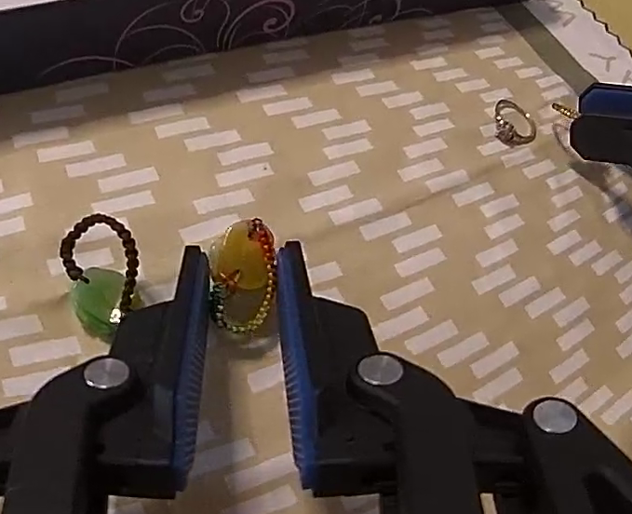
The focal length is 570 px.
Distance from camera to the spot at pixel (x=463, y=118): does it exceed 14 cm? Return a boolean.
true

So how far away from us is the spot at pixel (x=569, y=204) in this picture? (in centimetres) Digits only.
18.9

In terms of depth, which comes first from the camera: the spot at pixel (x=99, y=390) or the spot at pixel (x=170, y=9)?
spot at pixel (x=99, y=390)

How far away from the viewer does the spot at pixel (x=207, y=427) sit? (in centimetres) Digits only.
12.4

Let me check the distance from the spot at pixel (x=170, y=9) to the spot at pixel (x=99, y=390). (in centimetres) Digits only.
11.7

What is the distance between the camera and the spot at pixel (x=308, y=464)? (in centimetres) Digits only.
7.5

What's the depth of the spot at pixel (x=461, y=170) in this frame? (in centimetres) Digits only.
18.2

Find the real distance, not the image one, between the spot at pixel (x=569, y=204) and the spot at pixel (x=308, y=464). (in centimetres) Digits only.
15.1

